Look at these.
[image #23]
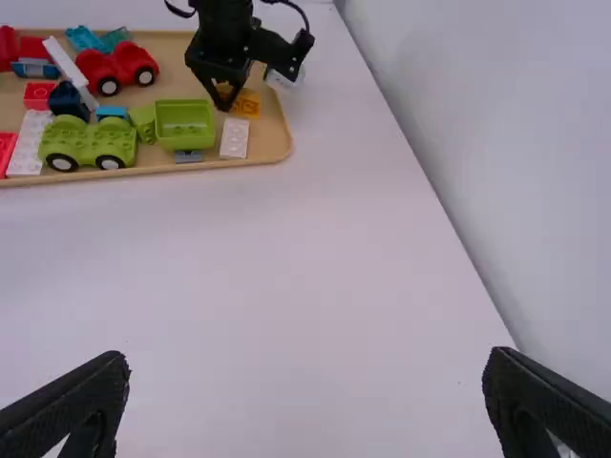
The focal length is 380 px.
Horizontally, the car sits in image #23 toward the left.
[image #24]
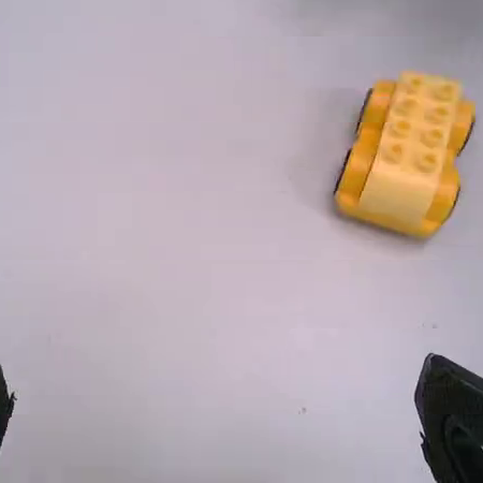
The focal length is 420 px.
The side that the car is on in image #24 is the right.
